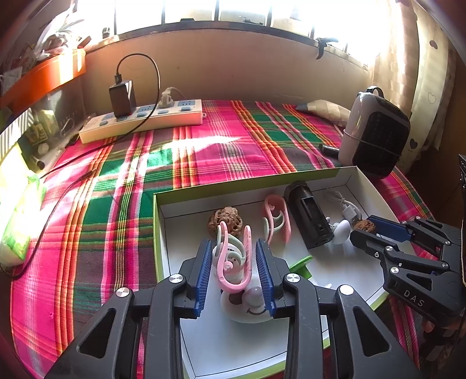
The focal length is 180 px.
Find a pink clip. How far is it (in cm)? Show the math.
Position in the image: (274, 201)
Opposite edges: (264, 219), (289, 218)
Size in pixels = sqrt((289 - 264)**2 + (219 - 218)**2) = 25 px
Actual size ~ 2.3 cm
Distance from the camera = focal length * actual size / size in pixels = 180 * 2.3 / 25 = 16.6 cm
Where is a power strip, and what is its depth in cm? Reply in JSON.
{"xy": [186, 112], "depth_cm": 27.8}
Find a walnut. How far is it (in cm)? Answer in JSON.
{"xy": [366, 225], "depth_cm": 14.9}
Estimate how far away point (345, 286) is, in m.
0.063
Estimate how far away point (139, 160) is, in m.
0.221
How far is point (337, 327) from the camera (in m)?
0.049
